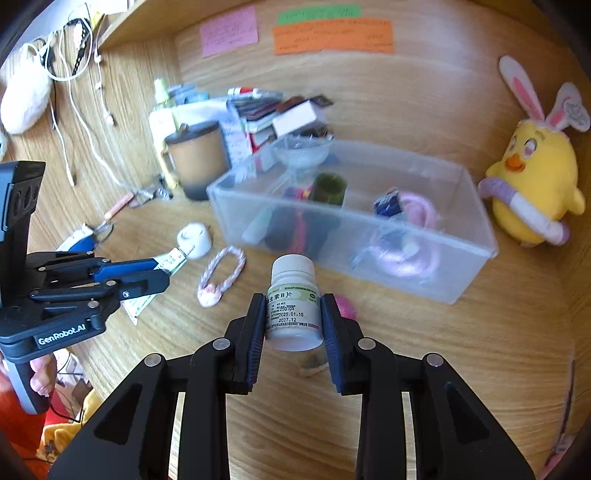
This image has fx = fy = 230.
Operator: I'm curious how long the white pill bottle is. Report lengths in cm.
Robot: 5.3 centimetres
